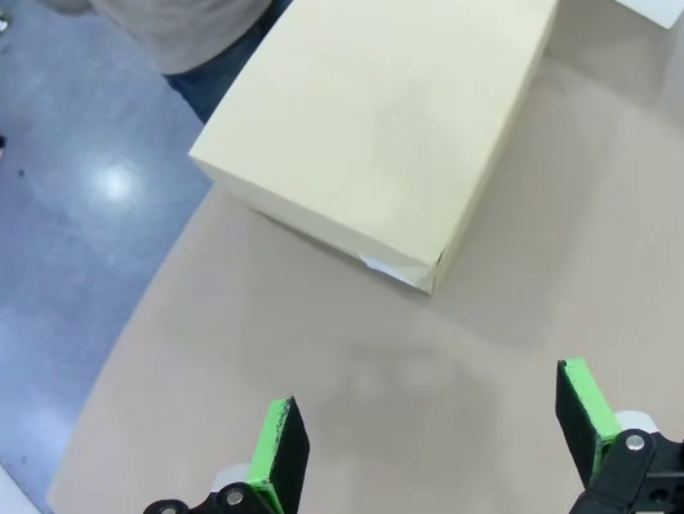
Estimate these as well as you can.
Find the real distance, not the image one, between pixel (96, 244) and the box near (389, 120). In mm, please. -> Just about 1563 millimeters.
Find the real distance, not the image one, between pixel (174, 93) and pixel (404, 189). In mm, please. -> Just about 1653 millimeters.
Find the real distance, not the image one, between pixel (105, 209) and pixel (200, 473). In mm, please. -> Just about 1465 millimeters.
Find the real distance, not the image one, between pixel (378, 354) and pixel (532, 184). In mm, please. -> Just about 228 millimeters.
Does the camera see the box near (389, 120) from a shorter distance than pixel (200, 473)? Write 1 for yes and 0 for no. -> 1
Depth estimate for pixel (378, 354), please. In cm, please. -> About 42.6 centimeters.
